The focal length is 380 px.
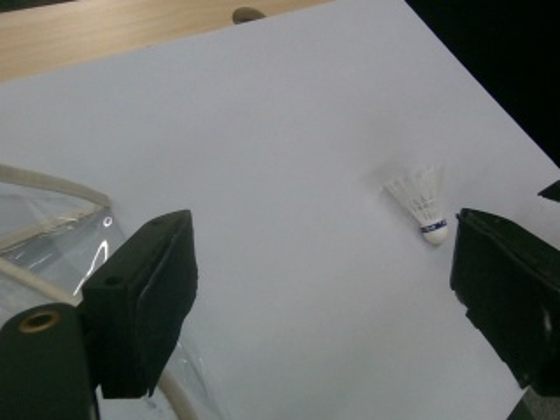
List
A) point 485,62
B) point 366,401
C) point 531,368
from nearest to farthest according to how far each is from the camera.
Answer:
point 531,368 < point 366,401 < point 485,62

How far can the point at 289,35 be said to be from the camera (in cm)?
46.1

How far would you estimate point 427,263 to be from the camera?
38.8cm

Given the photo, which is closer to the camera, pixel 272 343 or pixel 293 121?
pixel 272 343

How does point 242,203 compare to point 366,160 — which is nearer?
point 242,203

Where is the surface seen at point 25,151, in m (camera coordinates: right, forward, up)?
(-0.210, 0.316, 0.048)

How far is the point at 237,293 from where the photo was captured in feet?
1.051

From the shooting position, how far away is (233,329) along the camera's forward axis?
12.12 inches

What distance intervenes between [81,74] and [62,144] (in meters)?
0.077

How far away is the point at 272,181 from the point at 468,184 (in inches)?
9.69

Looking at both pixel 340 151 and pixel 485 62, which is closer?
pixel 340 151

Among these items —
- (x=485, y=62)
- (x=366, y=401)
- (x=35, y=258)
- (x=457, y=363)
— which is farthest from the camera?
(x=485, y=62)

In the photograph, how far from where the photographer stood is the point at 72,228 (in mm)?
300

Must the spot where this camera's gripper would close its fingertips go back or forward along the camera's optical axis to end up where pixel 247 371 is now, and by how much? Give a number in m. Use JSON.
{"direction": "forward", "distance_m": 0.185}

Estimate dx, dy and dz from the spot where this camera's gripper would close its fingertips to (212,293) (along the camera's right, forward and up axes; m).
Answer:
(-0.067, 0.201, -0.061)

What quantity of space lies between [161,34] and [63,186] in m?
0.253

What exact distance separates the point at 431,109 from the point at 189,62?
0.998 feet

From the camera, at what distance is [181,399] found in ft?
0.879

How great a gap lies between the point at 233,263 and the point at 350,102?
24.4 centimetres

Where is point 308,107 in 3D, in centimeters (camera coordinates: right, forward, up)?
(3.2, 42.6, 11.5)

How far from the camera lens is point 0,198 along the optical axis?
29.4cm

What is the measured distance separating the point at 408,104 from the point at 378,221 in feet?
0.590

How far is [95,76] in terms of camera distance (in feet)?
1.184

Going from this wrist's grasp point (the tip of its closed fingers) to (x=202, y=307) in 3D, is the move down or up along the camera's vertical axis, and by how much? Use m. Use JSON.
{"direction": "down", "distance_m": 0.071}

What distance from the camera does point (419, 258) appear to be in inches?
15.26

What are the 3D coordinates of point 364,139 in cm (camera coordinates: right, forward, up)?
(9.7, 43.2, 8.1)

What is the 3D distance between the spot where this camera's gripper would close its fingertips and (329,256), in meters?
0.251
